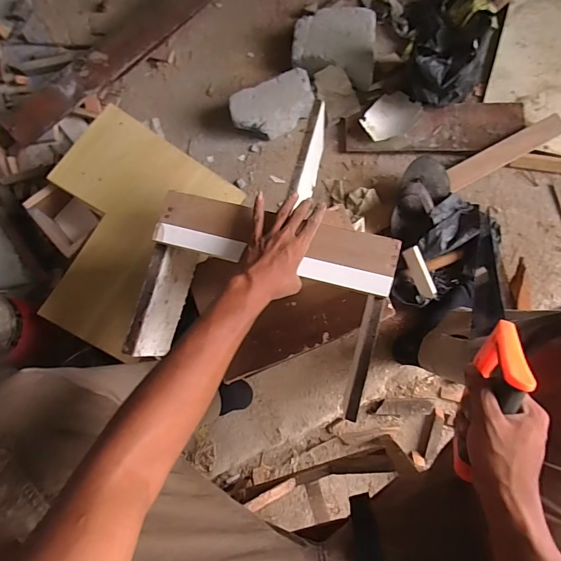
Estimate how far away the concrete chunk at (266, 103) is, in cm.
98.8
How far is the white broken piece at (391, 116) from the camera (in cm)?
96.0
